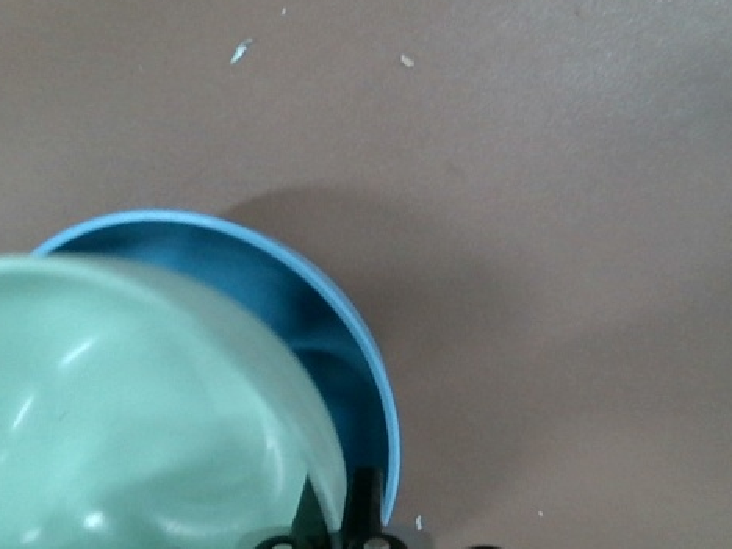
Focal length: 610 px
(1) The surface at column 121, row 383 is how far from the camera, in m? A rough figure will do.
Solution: About 0.18m.
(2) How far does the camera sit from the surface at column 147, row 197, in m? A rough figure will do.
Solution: About 0.22m.
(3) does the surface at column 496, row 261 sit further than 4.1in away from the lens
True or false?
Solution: True.
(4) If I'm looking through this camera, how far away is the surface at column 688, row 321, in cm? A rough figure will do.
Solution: About 20cm.
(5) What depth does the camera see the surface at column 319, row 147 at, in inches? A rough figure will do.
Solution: About 8in.
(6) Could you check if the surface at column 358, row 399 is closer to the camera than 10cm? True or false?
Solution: False.
